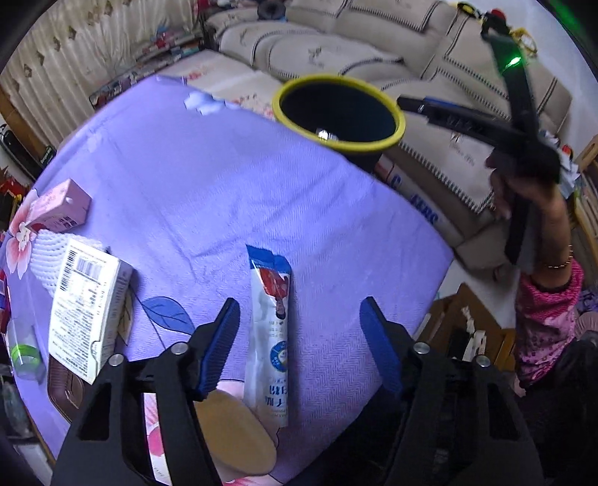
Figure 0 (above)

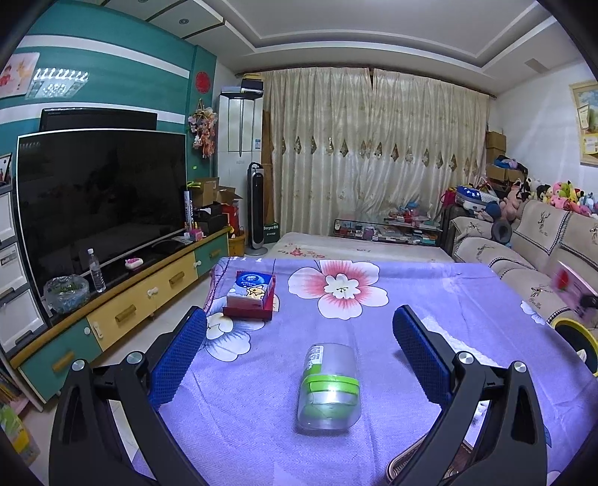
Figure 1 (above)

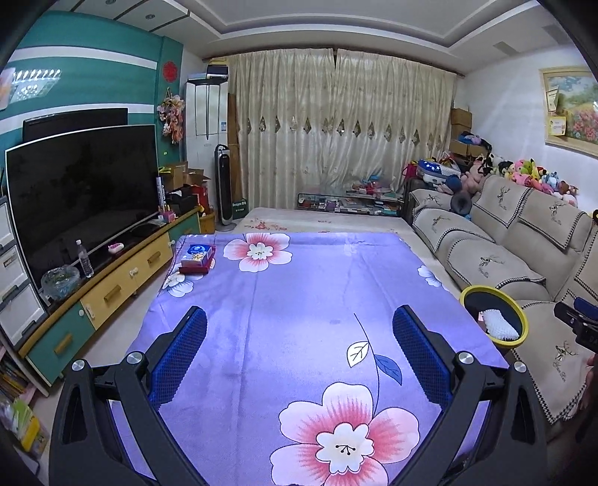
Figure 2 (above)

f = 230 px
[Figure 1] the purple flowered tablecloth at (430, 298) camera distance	340 millimetres
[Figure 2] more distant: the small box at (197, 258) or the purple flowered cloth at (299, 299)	the small box
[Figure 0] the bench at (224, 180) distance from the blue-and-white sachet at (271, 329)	147 millimetres
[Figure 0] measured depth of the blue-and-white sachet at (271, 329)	139 millimetres
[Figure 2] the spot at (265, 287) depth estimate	434 millimetres
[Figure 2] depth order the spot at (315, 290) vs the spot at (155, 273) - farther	the spot at (155, 273)
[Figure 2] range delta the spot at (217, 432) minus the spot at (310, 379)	-78 millimetres
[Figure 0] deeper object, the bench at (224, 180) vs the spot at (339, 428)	the bench at (224, 180)
